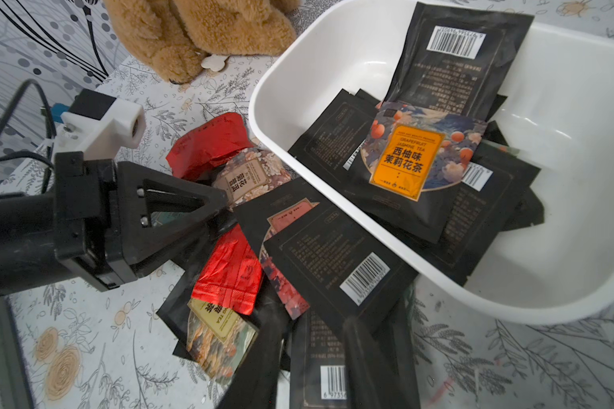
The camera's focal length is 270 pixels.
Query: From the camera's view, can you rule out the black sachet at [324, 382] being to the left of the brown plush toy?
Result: yes
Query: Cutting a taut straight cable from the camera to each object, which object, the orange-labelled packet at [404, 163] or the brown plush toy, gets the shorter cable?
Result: the orange-labelled packet
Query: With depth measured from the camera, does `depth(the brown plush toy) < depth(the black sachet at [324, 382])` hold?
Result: no
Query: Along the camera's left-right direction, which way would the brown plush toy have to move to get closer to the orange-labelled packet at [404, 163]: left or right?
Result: right
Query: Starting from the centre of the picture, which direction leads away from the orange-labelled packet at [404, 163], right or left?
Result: left
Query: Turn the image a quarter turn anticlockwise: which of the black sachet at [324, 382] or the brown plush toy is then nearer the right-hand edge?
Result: the black sachet
